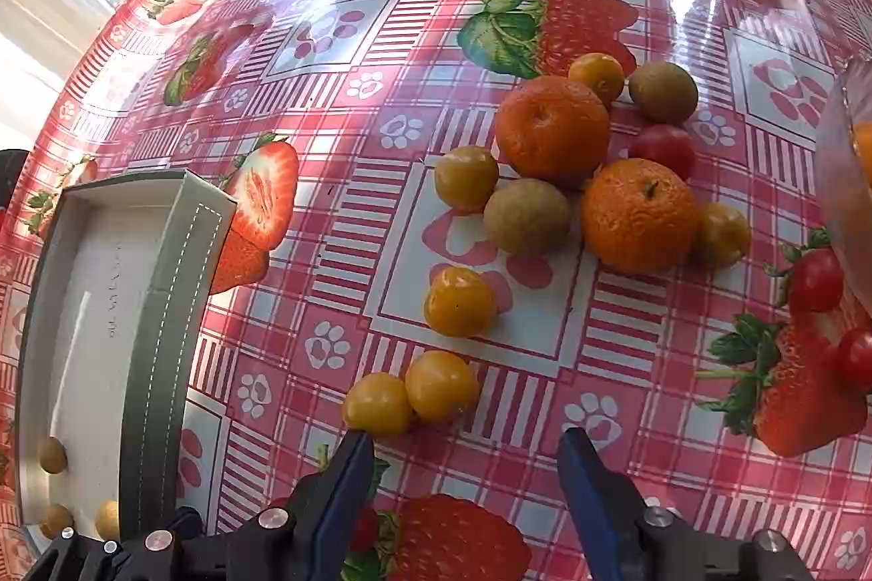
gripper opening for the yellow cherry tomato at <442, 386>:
21 millimeters
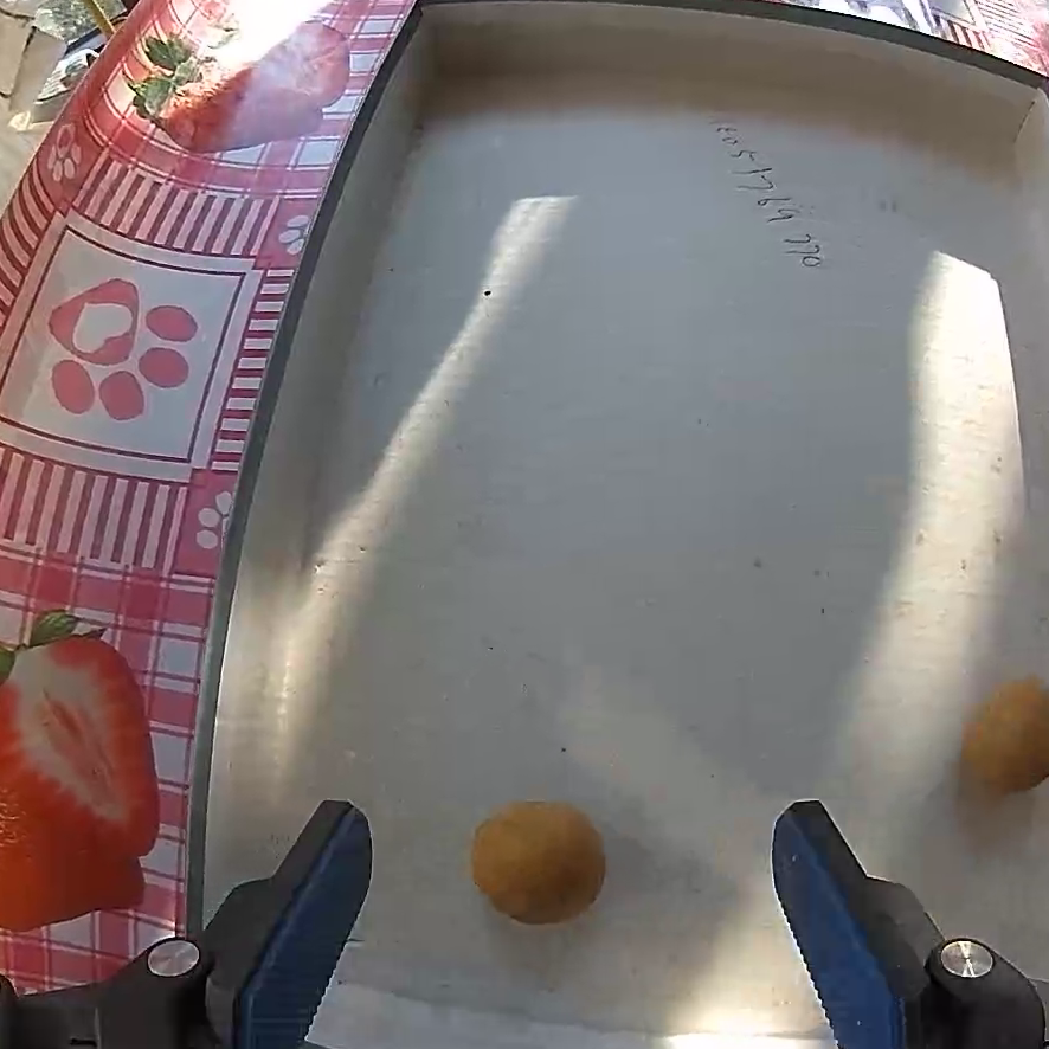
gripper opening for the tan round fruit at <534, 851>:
27 millimeters
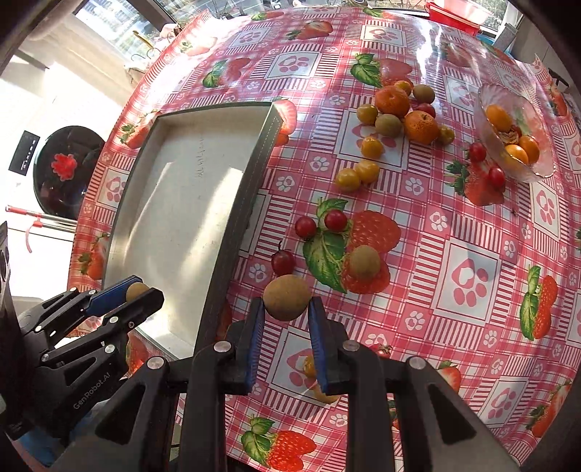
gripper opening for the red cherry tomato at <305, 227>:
20 millimeters
